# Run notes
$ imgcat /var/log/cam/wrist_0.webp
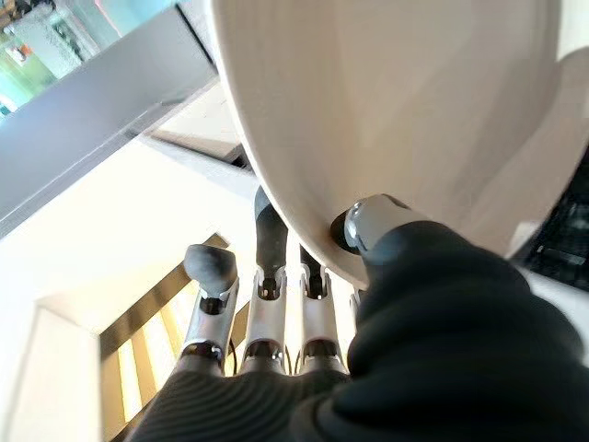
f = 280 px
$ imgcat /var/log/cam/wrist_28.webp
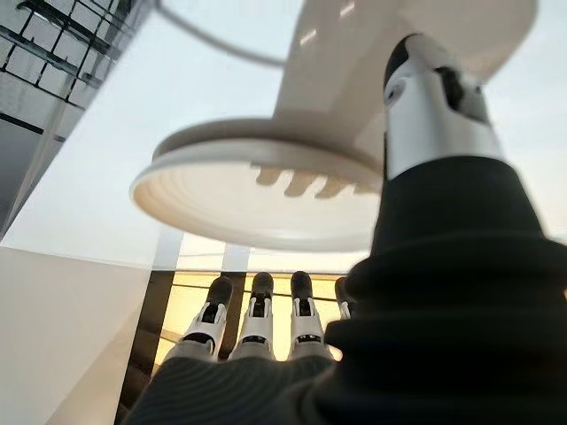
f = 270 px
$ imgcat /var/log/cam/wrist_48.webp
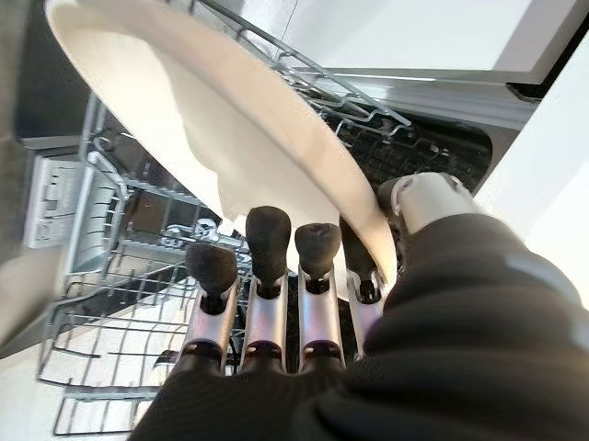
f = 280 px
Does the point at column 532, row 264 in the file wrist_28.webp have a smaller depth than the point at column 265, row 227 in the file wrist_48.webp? yes
